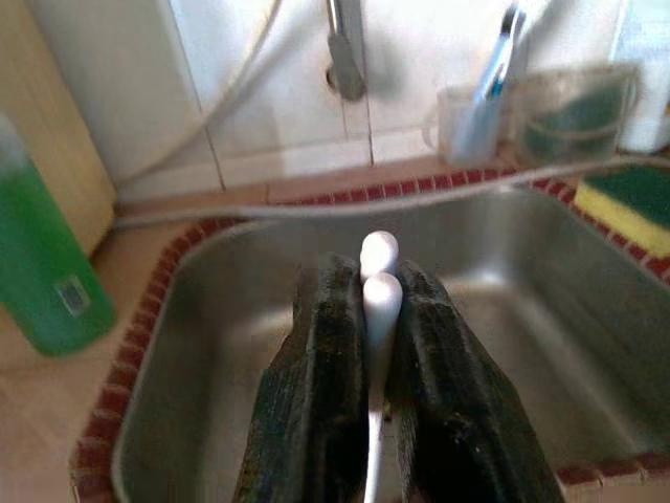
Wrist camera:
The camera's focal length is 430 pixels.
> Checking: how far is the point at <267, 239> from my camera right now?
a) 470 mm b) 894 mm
a
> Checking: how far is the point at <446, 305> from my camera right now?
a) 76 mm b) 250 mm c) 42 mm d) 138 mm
a
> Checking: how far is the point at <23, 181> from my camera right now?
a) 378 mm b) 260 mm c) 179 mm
b
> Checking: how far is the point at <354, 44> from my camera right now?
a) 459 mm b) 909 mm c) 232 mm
a
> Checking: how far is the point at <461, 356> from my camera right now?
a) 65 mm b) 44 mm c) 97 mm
a
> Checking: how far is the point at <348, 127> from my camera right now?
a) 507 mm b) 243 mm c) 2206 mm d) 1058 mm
a
